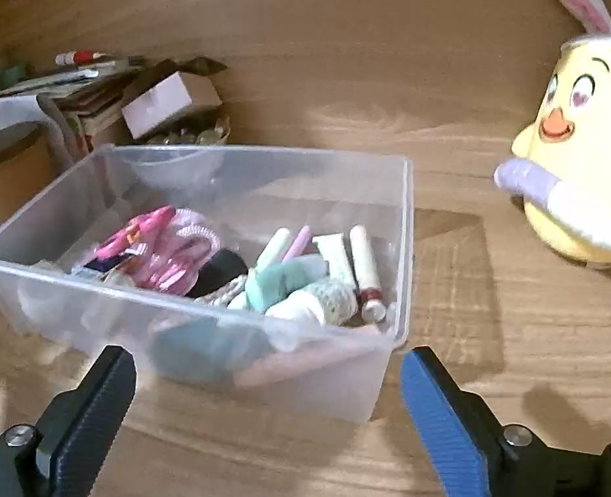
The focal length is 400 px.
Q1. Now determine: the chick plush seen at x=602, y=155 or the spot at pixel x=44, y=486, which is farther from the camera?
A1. The chick plush seen at x=602, y=155

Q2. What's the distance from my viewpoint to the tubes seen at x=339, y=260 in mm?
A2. 280 millimeters

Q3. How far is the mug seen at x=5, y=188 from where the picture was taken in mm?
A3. 258 millimeters

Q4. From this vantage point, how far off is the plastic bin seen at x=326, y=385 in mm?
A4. 181 millimeters

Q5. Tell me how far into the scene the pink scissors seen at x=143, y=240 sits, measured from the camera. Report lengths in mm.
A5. 270 millimeters

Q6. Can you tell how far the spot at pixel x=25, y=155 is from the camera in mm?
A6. 264 millimeters

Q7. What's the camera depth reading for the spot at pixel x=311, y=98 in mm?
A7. 384 millimeters

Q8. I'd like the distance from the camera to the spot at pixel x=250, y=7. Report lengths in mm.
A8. 337 millimeters

